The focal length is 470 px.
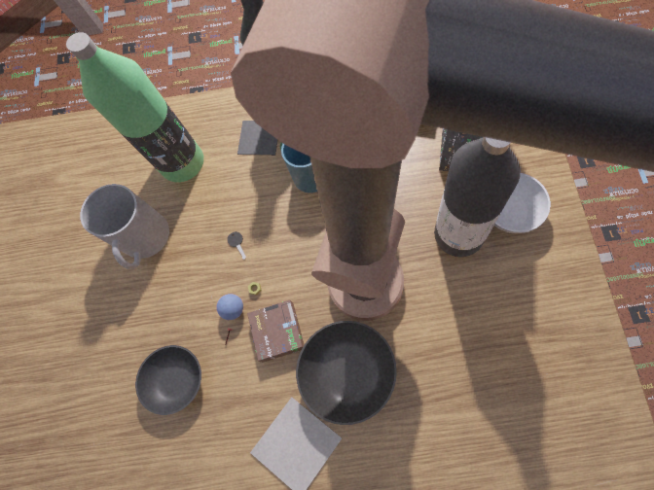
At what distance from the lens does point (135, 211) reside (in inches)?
29.82

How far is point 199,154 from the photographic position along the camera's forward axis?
88.5 cm

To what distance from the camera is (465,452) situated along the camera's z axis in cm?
68.3

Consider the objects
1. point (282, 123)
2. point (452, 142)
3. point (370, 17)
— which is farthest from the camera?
point (452, 142)

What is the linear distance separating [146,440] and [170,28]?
162.0 centimetres

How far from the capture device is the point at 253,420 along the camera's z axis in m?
0.740

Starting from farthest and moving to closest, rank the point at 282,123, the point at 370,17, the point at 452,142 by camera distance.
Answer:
1. the point at 452,142
2. the point at 282,123
3. the point at 370,17

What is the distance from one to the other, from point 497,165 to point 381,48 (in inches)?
14.74

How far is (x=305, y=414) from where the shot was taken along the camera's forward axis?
0.728 meters

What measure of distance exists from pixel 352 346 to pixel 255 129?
0.457m

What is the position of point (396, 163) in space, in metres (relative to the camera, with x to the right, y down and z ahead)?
(0.052, -0.060, 0.339)

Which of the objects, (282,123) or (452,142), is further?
(452,142)

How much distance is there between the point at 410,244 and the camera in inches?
31.47

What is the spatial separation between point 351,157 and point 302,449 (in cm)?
57.8

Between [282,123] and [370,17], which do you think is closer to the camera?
[370,17]

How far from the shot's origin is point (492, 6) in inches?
8.66

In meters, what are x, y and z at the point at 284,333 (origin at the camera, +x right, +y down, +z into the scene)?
(-0.066, 0.142, 0.750)

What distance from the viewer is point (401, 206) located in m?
0.824

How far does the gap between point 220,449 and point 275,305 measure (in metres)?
0.234

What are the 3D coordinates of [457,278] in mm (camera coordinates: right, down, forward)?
(221, 56, 769)

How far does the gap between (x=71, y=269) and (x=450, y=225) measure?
2.191 ft

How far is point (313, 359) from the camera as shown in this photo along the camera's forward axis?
0.739m
